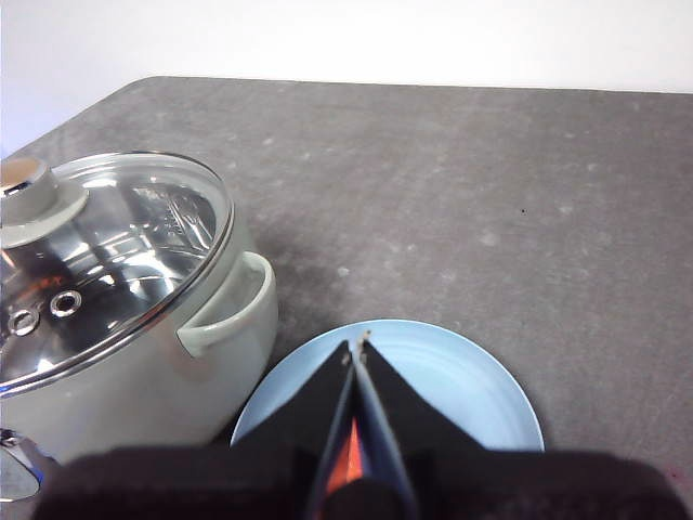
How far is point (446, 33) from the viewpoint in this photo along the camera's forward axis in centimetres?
69.9

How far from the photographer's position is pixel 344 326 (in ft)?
1.38

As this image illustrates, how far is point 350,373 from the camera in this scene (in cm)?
10.9

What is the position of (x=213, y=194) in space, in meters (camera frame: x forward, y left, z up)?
(0.370, 0.107, 0.049)

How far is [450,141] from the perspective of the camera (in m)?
0.62

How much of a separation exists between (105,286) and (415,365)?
10.96 inches

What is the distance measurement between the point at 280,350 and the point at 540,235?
265mm

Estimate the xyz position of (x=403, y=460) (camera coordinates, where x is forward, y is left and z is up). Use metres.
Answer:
(0.074, -0.007, -0.031)

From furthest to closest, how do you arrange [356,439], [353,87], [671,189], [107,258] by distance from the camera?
[353,87]
[671,189]
[107,258]
[356,439]

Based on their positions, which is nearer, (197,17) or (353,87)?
(353,87)

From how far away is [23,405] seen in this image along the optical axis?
0.25 m

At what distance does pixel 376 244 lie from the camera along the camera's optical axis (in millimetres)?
493

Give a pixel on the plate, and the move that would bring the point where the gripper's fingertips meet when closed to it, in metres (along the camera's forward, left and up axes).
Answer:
(466, 385), offset (0.219, -0.080, -0.065)

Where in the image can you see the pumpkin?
[353,450]

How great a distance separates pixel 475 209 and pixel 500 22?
31.4 centimetres

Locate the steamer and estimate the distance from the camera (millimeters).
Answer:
[142,368], 273 millimeters

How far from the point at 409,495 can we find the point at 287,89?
2.726 ft

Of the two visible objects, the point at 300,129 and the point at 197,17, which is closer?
the point at 300,129

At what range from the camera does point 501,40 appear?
0.68 metres

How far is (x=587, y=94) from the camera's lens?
65.5 cm
